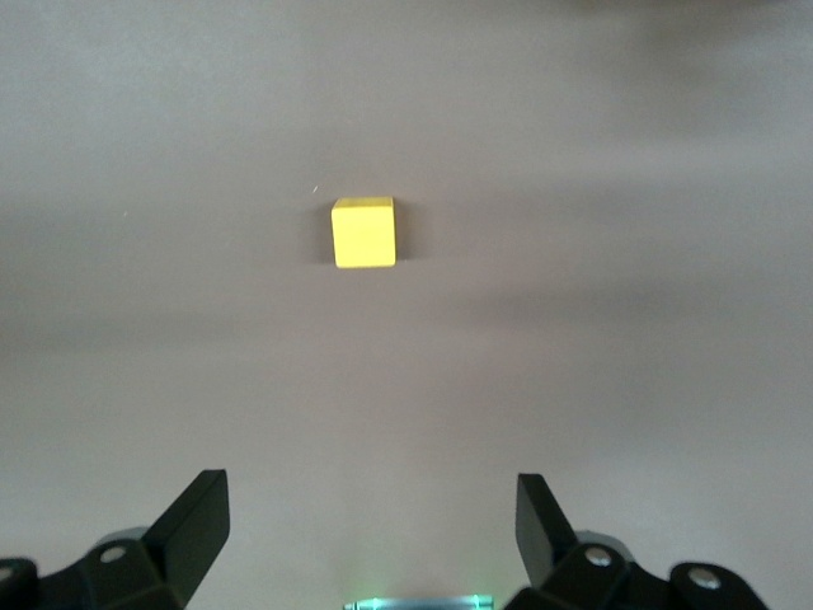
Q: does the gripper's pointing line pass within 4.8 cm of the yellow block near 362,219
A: No.
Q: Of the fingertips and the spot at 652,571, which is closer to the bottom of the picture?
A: The spot at 652,571.
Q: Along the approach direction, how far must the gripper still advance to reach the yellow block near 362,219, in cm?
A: 24.5
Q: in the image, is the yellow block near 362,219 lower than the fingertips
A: No.
